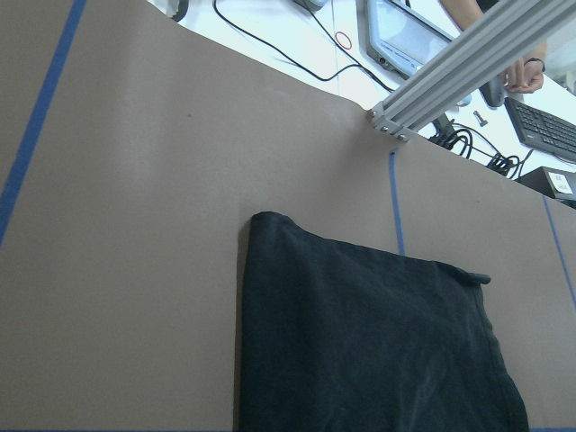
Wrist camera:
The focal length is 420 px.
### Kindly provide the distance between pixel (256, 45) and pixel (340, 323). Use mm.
486 millimetres

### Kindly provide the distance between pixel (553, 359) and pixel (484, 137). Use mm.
562 millimetres

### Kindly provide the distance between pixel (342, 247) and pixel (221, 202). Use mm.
142 millimetres

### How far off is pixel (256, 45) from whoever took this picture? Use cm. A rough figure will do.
68 centimetres

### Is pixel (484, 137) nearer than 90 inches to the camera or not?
yes

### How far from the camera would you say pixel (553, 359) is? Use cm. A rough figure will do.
59 centimetres

